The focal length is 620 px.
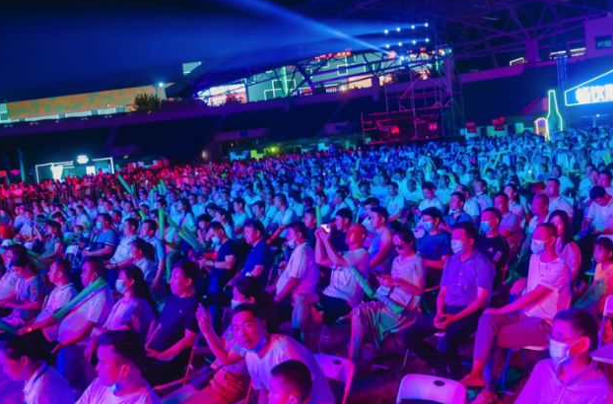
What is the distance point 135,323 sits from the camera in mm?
4968

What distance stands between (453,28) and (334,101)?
956cm

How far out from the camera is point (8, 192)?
20312 millimetres

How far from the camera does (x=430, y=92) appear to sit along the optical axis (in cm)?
3075

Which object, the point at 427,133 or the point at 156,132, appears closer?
the point at 427,133

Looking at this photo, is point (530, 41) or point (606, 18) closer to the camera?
point (606, 18)

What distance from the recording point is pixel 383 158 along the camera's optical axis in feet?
61.8

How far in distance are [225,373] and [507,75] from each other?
31.3m

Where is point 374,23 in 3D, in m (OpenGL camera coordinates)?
(3.09, 8.06, -27.76)

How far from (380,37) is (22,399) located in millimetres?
29533

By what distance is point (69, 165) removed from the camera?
3477 cm

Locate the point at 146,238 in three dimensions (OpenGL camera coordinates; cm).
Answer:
(-201, -48, -826)

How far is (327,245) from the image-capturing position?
555 centimetres

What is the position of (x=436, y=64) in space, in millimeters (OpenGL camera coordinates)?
(6136, 6496, -28634)

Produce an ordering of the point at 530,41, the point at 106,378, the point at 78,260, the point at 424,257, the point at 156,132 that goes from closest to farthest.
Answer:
the point at 106,378, the point at 424,257, the point at 78,260, the point at 530,41, the point at 156,132

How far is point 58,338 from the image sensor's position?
5306 mm

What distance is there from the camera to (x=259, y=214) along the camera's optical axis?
9.36 m

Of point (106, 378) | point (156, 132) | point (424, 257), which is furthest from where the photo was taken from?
point (156, 132)

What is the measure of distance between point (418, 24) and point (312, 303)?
25001mm

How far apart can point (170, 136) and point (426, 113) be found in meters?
17.7

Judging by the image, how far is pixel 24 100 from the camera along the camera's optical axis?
40.5 metres

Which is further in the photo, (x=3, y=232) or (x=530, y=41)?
(x=530, y=41)

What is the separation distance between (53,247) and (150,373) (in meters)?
5.07
